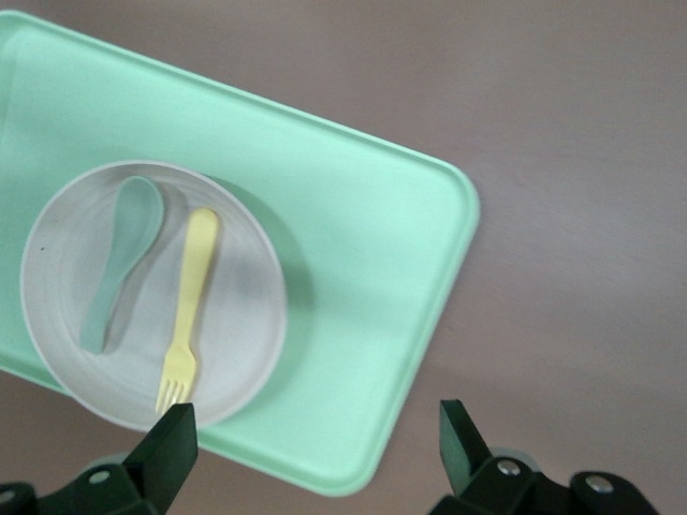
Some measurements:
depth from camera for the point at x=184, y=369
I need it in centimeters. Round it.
32 centimeters
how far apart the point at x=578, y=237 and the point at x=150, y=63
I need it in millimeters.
325 millimeters
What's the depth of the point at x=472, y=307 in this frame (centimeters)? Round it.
30 centimeters
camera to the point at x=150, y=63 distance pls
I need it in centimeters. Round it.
29 centimeters
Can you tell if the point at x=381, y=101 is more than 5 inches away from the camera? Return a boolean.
True
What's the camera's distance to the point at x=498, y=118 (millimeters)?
280 millimeters
